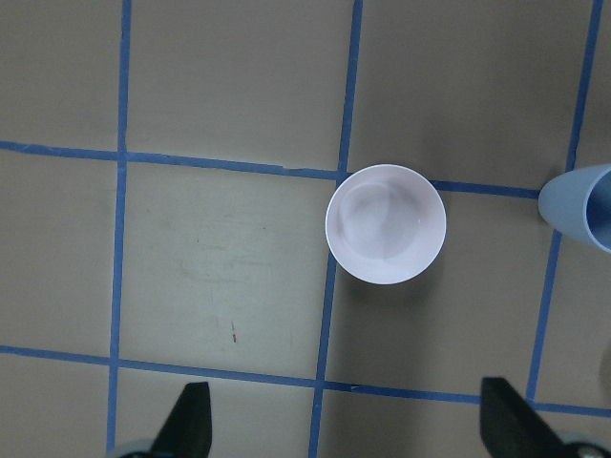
Tell me the distance from the viewpoint to the spot at (x=17, y=244).
A: 9 inches B: 20 inches
B: 20 inches

Give me the range from the camera to the spot at (x=443, y=375).
A: 20 inches B: 6 inches C: 11 inches
A: 20 inches

Could you tell me how far apart the spot at (x=209, y=349) and the spot at (x=469, y=214) really are?
A: 4 inches B: 7 inches C: 13 inches
C: 13 inches

Can you estimate how far the spot at (x=28, y=94) is from the spot at (x=17, y=244)?
A: 12 inches B: 7 inches C: 22 inches
B: 7 inches

Report the depth value at the spot at (x=314, y=90).
A: 18 inches B: 5 inches C: 10 inches D: 34 inches
A: 18 inches

